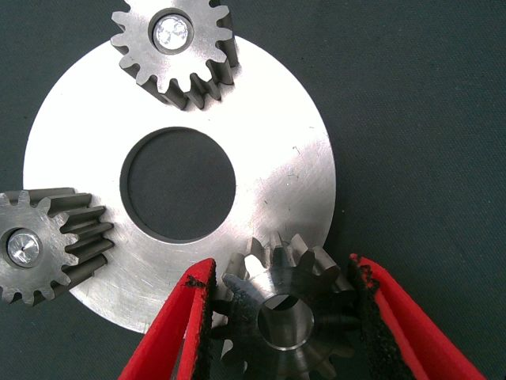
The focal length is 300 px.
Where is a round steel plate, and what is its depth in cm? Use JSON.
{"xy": [93, 116], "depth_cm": 13.1}
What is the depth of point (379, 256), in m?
0.141
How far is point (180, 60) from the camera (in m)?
0.104
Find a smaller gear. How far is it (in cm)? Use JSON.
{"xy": [53, 243], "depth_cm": 10.8}
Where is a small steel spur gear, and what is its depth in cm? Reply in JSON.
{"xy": [176, 43], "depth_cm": 10.6}
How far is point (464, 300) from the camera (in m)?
0.142
